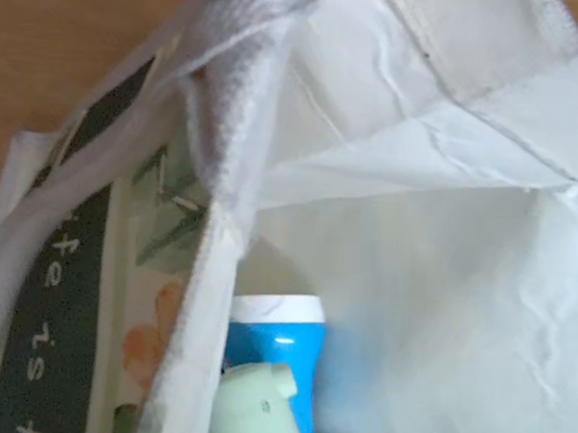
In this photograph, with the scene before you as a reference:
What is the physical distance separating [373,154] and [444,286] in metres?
0.072

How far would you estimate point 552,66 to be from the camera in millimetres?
170

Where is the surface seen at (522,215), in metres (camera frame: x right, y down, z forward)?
(0.074, 0.000, 0.235)

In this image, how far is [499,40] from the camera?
160mm

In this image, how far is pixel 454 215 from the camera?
0.798 ft

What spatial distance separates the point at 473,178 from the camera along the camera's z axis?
8.63 inches

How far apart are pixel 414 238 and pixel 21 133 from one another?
0.223 m

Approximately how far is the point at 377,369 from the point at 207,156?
0.623 ft

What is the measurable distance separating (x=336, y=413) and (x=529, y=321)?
8.2 cm

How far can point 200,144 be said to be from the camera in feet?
0.315

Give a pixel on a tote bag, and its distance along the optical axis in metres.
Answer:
[433, 266], 0.251 metres

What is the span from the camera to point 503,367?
0.245 meters

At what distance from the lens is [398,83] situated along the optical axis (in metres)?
0.167

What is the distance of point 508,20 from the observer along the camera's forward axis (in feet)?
0.514

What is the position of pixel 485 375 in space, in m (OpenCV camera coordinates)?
(0.066, 0.054, 0.248)
